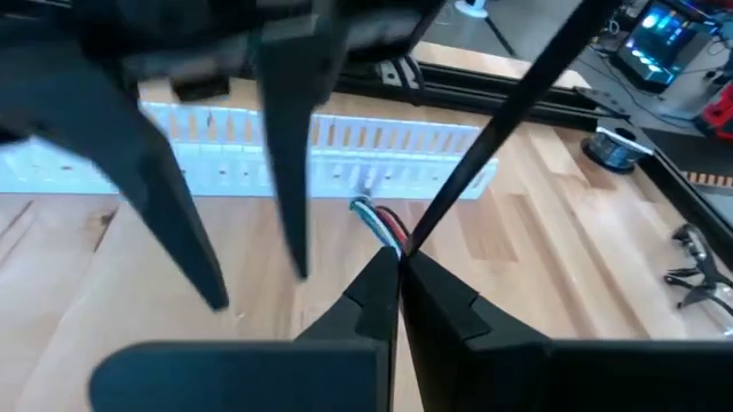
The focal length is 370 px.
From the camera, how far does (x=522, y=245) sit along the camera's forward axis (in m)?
0.32

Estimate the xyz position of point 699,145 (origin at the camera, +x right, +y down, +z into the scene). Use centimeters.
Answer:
(203.3, -35.5, 223.1)

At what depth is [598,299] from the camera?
0.968 feet

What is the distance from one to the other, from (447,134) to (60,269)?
0.30 meters

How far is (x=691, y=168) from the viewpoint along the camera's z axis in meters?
2.02

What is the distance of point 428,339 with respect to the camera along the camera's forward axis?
0.247ft

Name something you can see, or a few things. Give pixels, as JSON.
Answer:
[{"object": "black zip tie", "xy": [504, 127]}]

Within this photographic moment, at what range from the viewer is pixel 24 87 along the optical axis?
90mm

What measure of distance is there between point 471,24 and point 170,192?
9.834 ft

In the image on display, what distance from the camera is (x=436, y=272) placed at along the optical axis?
0.283ft

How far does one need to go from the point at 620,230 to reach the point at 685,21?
117.04 inches

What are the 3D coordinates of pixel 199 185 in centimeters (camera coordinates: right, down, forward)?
(-12.2, -1.4, 27.8)

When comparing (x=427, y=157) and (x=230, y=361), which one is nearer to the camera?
(x=230, y=361)

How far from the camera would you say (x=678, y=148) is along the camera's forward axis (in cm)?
215.9

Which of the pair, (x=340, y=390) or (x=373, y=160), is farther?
(x=373, y=160)

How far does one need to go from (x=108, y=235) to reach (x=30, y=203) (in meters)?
0.06

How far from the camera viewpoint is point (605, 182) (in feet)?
1.35

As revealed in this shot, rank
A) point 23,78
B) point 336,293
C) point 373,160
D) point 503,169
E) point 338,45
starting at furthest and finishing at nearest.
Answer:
point 503,169 → point 373,160 → point 336,293 → point 338,45 → point 23,78
